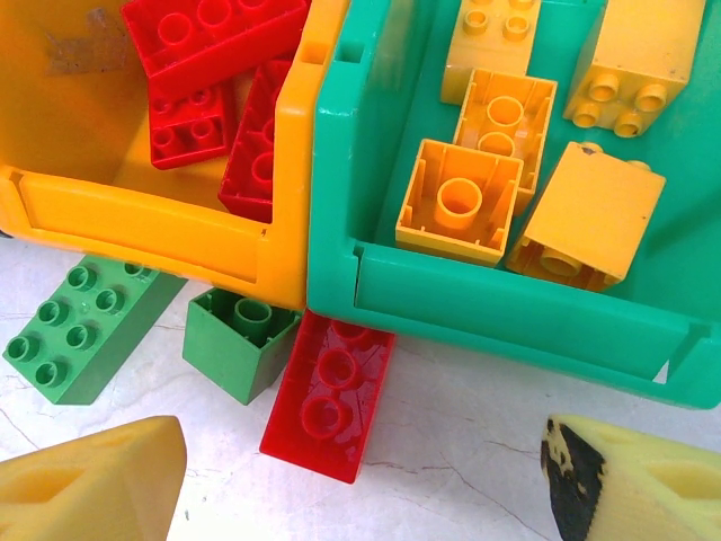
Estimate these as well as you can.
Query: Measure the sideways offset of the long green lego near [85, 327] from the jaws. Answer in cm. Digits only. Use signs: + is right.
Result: -9.9
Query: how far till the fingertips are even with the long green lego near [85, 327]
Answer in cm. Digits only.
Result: 6.5
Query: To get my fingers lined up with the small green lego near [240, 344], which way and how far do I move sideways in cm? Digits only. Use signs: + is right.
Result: -3.9
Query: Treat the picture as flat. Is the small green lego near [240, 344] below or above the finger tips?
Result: above
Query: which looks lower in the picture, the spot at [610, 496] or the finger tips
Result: the spot at [610, 496]
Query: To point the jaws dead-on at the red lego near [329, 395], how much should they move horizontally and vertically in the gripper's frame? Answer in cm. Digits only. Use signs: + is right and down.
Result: -1.0, 2.7
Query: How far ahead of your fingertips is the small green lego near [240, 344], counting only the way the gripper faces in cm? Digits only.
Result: 5.0
